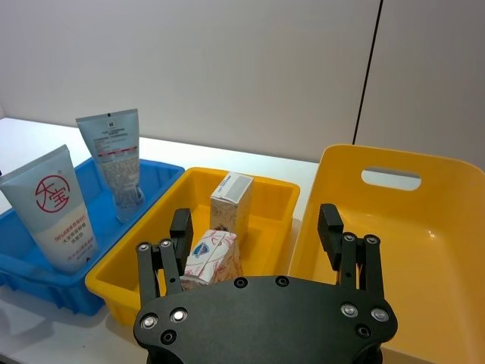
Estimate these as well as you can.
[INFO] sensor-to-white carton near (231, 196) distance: 33 cm.
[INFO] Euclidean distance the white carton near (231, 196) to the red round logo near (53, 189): 18 cm.
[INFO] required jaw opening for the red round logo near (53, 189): 3 cm.
